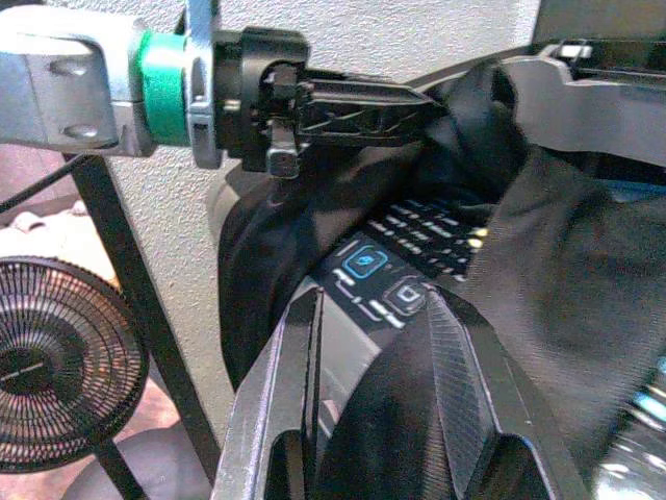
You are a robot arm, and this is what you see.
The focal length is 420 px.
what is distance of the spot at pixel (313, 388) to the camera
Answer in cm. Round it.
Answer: It's roughly 8cm from the lens.
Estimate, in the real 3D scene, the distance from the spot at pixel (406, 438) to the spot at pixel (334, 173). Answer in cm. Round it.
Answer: About 14cm, straight-line.
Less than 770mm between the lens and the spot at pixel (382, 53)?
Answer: Yes
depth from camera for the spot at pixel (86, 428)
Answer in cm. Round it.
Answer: It's roughly 63cm from the lens.
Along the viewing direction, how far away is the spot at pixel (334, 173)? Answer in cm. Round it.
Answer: The depth is 22cm.
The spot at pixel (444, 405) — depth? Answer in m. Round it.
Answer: About 0.08m.
